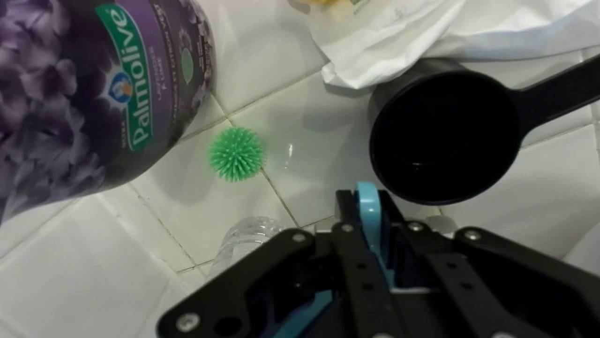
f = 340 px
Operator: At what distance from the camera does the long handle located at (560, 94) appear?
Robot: Roughly 16.5 cm.
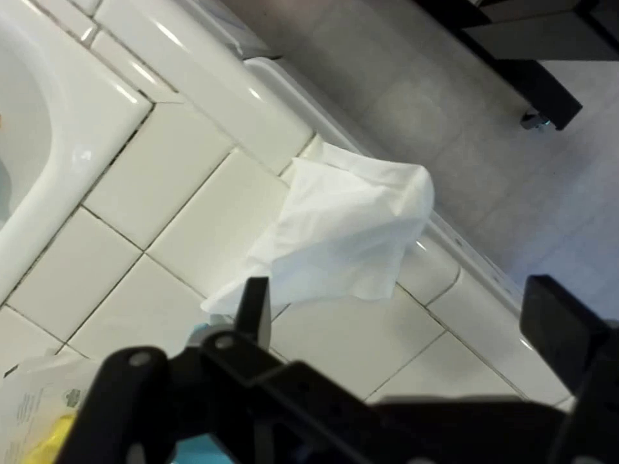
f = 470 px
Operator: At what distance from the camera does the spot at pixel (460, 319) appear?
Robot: Roughly 37.7 cm.
